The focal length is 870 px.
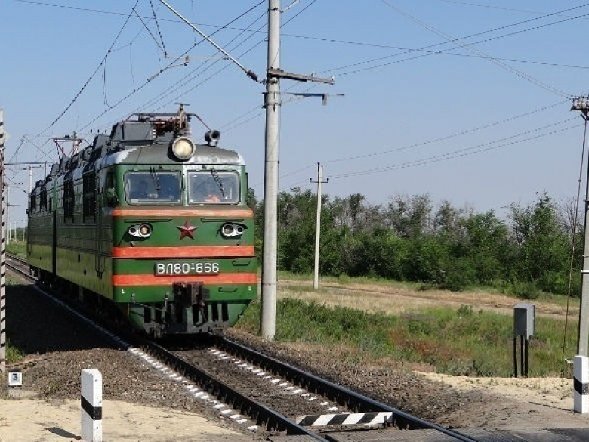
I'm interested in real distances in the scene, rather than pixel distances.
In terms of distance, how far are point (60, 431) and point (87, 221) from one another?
27.9 ft

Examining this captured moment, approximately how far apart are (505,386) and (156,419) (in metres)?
5.32

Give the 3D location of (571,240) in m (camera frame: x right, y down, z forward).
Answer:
(20.12, 1.43, 63.31)

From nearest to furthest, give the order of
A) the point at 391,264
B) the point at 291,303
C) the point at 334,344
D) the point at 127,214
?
the point at 127,214, the point at 334,344, the point at 291,303, the point at 391,264

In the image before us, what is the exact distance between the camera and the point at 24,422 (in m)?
9.46

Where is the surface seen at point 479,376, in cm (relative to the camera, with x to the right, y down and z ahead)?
(308, 258, 1447)

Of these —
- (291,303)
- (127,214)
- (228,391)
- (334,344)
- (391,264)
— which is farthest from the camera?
(391,264)

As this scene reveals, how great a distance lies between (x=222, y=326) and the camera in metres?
15.6

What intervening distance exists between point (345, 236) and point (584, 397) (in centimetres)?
6300

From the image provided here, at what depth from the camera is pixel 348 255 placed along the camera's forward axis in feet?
239

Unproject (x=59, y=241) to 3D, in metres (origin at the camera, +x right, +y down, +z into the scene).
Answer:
(-5.91, 0.51, 22.04)

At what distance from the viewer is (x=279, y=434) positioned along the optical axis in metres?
9.42

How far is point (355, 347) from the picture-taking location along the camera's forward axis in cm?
1802

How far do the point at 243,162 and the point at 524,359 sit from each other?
6745mm

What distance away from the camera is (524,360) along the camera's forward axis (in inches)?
663

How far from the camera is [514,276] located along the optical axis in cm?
6270

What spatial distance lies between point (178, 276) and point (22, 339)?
5.01 m

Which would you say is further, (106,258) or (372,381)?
(106,258)

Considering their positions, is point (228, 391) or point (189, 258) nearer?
point (228, 391)

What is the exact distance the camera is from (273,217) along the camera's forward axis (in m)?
18.2

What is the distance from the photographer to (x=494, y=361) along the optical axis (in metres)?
21.1

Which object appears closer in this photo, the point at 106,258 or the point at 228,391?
the point at 228,391

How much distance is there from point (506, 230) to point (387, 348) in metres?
49.8
